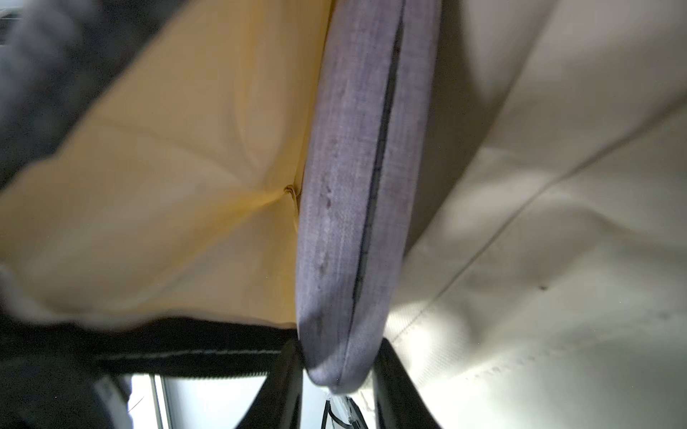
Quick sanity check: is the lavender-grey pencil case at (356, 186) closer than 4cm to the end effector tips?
no

